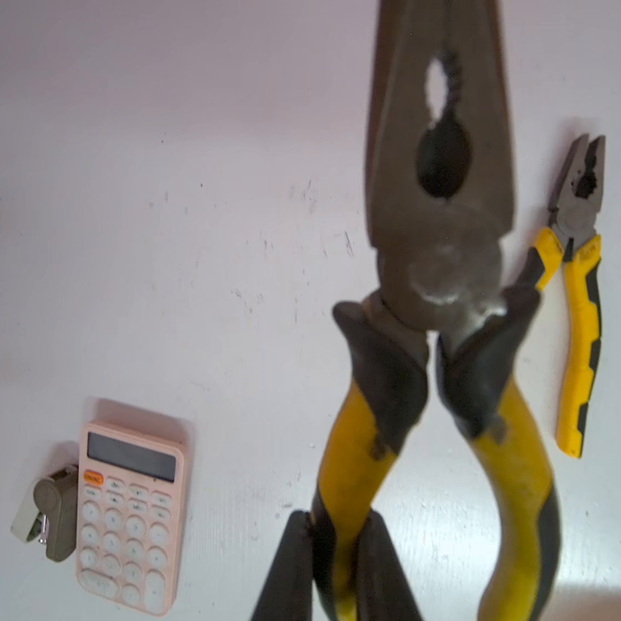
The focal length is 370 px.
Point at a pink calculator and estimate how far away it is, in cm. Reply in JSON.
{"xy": [132, 465], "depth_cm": 27.9}
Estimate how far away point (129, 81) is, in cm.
26.8
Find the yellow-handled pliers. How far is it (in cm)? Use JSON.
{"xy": [568, 241], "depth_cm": 21.7}
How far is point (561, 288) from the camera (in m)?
0.230
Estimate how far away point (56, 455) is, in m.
0.309
